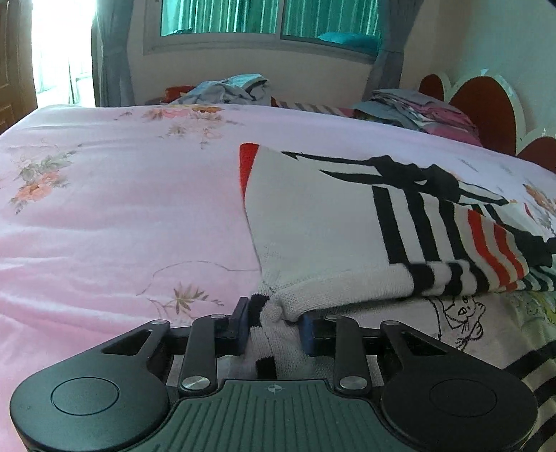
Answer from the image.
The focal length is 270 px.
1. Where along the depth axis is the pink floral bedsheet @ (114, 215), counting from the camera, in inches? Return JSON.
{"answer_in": 7.6}
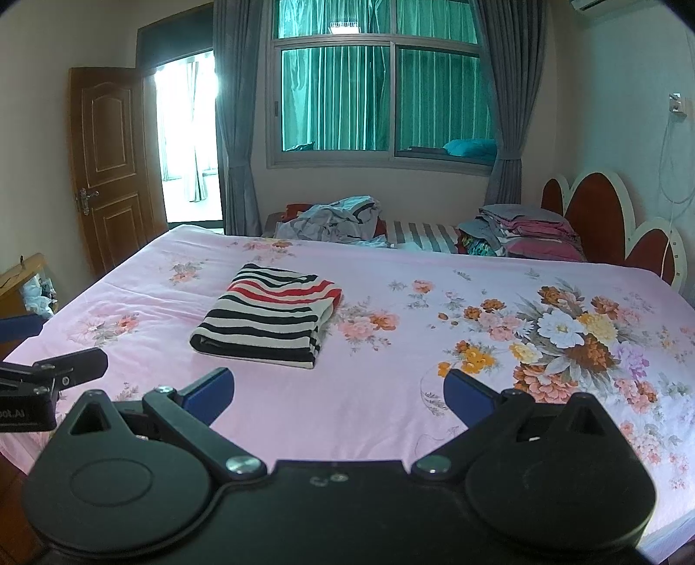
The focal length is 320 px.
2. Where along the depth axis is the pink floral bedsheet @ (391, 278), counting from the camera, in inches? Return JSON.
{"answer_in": 31.2}
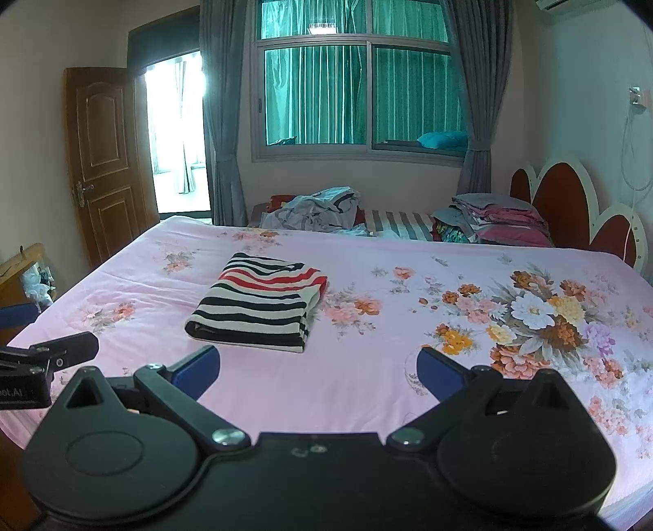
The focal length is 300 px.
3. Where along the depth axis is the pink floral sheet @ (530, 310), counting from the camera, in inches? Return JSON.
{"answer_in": 23.4}
